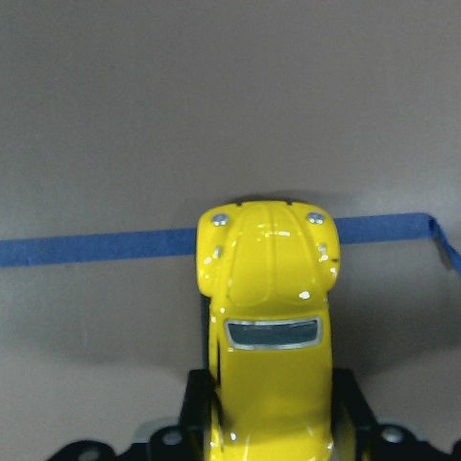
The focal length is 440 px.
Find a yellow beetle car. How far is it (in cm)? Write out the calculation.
Pixel: (268, 254)
Opposite edges: (208, 330), (329, 330)
Apparent size = 329 − 208 = 121 px
Real size ≈ 4.0 cm
Distance = focal length × real size / apparent size = 440 × 4.0 / 121 = 14.5 cm
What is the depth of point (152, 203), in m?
0.167
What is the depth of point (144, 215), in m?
0.168
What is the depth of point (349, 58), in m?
0.162
